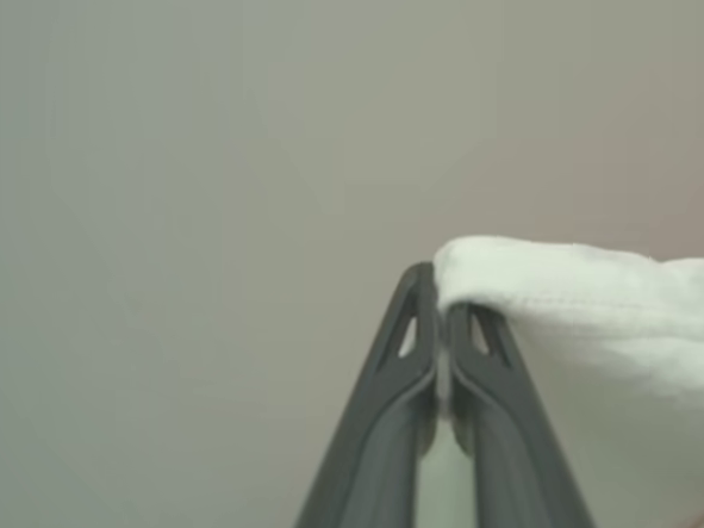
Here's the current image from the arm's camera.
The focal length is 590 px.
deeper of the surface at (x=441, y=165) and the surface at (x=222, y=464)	the surface at (x=222, y=464)
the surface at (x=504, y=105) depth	13.3 in
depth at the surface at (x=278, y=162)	14.0 in
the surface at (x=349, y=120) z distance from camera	13.7 in
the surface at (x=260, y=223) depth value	14.5 in
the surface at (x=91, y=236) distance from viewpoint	14.6 in
